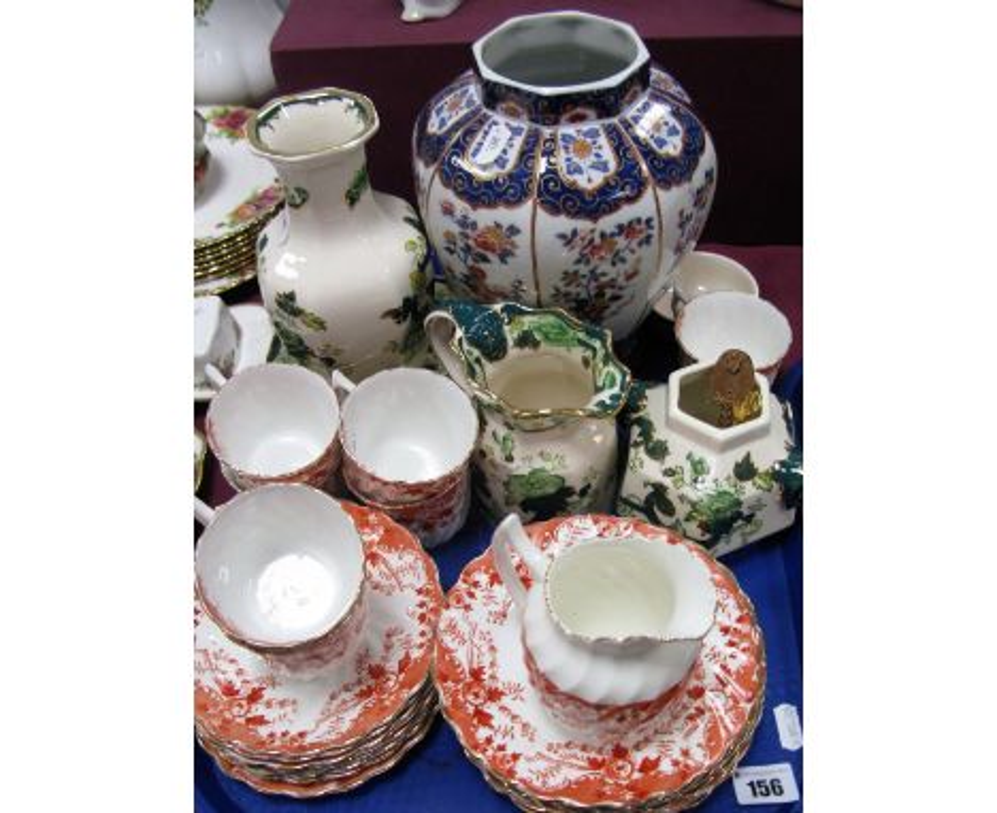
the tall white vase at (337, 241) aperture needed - 0.099 meters
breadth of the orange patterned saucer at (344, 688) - 0.150 meters
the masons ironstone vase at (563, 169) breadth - 0.195 meters
